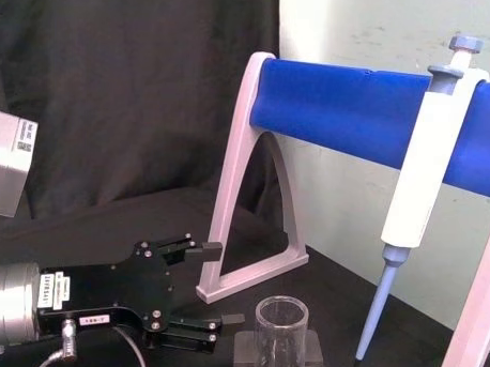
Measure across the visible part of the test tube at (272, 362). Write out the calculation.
Real size ≈ 1.6 cm
Edge pixels: (256, 362), (304, 362)
Apparent size = 304 − 256 = 48 px
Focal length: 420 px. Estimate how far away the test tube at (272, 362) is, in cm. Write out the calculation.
Depth = focal length × real size ÷ apparent size = 420 × 1.6 ÷ 48 = 14.0 cm
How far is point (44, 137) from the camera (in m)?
0.654
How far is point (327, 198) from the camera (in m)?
0.996
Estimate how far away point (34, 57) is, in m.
0.606
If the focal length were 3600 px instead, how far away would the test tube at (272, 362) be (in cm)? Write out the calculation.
Depth = focal length × real size ÷ apparent size = 3600 × 1.6 ÷ 48 = 120.0 cm
